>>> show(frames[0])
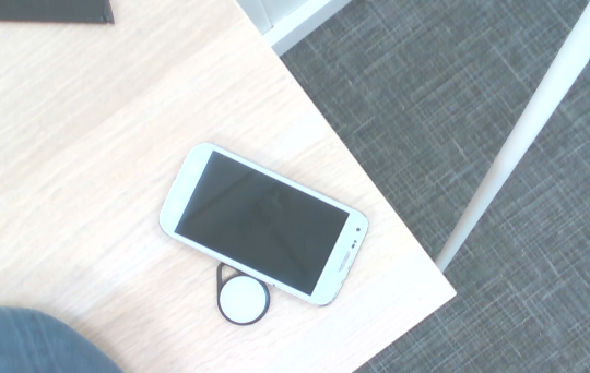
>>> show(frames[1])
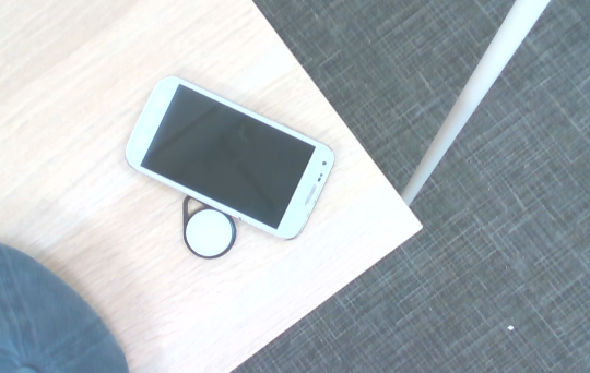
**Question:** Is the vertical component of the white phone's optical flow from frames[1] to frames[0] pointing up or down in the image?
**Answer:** down

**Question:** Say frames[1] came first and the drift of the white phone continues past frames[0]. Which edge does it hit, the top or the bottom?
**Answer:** the bottom

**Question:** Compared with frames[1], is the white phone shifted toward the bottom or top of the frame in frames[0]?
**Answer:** bottom

